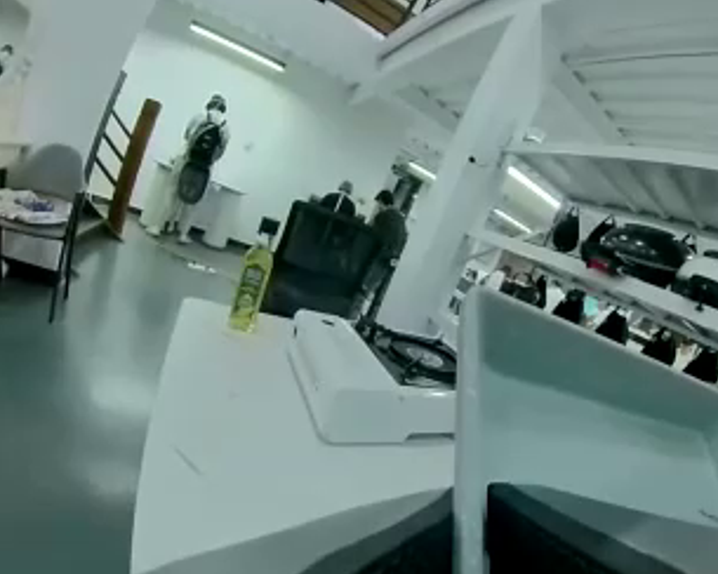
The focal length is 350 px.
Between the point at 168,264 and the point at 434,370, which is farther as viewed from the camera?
the point at 168,264

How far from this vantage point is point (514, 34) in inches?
60.14

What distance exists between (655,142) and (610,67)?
0.899 metres

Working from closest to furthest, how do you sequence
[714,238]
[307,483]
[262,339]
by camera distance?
[307,483] → [262,339] → [714,238]

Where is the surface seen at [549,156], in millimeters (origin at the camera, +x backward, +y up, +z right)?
(-1271, 557, 742)

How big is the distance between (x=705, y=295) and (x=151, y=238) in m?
4.621

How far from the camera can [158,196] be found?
390.7cm

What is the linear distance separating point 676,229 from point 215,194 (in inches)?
177.07

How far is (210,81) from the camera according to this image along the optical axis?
4.022 metres

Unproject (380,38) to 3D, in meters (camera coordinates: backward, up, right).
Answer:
(-3.616, 2.737, 0.088)

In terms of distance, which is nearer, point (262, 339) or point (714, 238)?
point (262, 339)

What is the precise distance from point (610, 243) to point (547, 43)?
1.297 meters

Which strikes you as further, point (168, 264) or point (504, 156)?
point (168, 264)

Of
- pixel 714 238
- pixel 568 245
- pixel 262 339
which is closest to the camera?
pixel 262 339

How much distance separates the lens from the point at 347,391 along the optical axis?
427 mm

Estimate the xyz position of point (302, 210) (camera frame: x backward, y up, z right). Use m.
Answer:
(-1.683, 0.349, -0.263)

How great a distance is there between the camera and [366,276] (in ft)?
6.118

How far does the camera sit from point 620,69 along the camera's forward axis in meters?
1.755

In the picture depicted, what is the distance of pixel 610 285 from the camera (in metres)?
0.857

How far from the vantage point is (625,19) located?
116.5 cm

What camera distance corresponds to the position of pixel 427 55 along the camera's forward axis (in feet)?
8.417

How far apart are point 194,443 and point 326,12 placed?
4334 mm

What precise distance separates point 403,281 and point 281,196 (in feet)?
11.302
